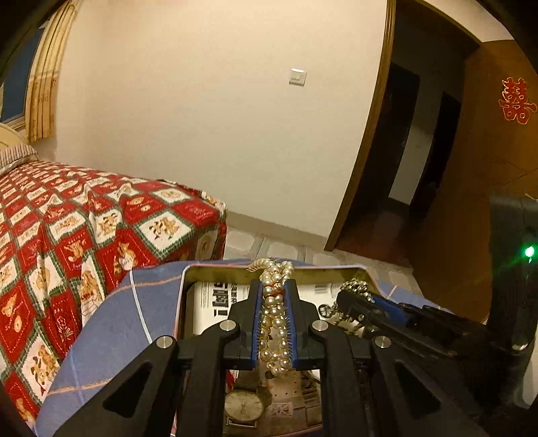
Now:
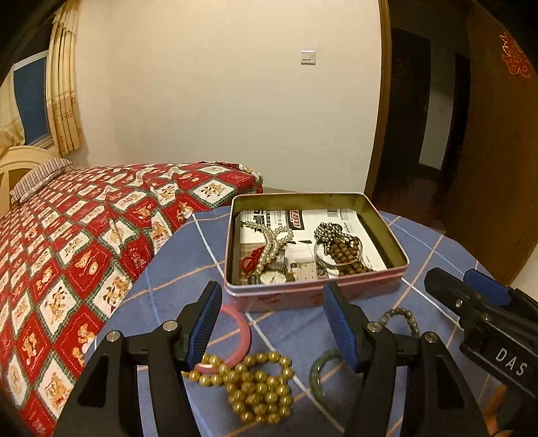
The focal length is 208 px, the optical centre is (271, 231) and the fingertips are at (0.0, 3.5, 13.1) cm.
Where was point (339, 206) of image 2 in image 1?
[330, 280]
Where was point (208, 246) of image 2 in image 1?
[148, 331]
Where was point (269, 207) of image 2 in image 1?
[235, 280]
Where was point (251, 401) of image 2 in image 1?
out of view
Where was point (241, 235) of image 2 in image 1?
[194, 321]
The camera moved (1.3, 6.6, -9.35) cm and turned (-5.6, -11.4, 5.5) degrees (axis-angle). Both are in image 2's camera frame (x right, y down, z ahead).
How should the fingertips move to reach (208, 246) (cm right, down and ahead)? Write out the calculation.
Match in image 1: (148, 331)
Lens distortion: too large to triangulate
Estimated depth ~ 26.8 cm
Right of the camera ~ -8.3 cm
Down from the camera ~ 2.0 cm
From the fingertips = (right, down, depth) - fingertips = (-8.3, 2.0, 26.8) - (0.0, 3.5, 13.1) = (-8.3, -1.5, 13.7) cm
Is that point where the fingertips would close? no
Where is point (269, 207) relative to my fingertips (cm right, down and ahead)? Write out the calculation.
Match in image 1: (235, 280)
Lens distortion: small
With the camera's turn undone = (235, 280) rotated by (5.6, 11.4, -5.5) degrees = (281, 260)
Shift in y = 260 - 207 = 53 px
Pixels from centre = 260 - 231 = 29 px
Depth = (focal length * move down - pixels from centre * move ahead) / shift = (208 * 6.6 - 29 * (-9.35)) / 53 = (1372.8 - (-271.15)) / 53 = 1643.95 / 53 = 31.0 cm
Right of the camera = (x - centre x) * depth / focal length = (269 - 271) * 31.0 / 208 = -0.3 cm
Down from the camera = (y - centre y) * depth / focal length = (207 - 231) * 31.0 / 208 = -3.6 cm
From the fingertips = (right, down, depth) - fingertips = (-0.3, -3.6, 31.0) - (0.0, 3.5, 13.1) = (-0.3, -7.1, 17.9) cm
Is that point where the fingertips would close? no
